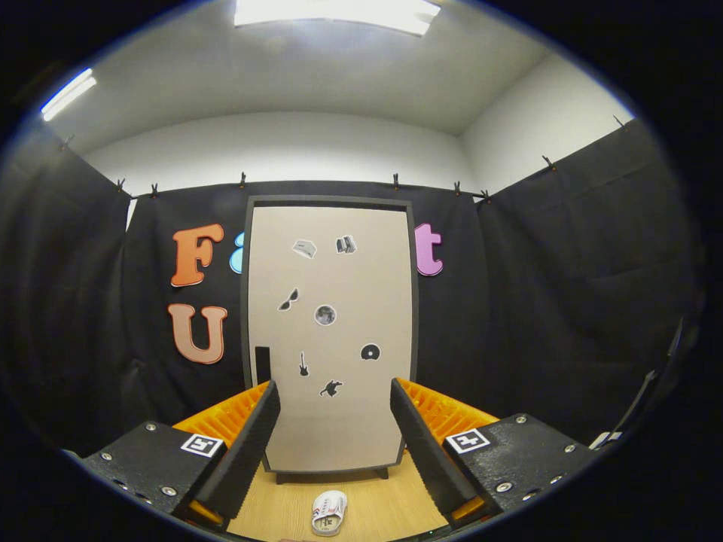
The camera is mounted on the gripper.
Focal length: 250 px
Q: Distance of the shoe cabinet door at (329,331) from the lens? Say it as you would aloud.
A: Four hundred eighty-five millimetres.
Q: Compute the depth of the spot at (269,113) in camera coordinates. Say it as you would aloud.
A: One thousand four hundred fifty-four millimetres.
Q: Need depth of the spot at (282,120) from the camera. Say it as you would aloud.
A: One thousand four hundred sixty millimetres.
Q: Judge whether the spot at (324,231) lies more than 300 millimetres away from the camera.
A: Yes.
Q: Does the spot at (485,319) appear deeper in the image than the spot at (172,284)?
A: Yes.
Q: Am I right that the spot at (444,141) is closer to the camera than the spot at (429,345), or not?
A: No.
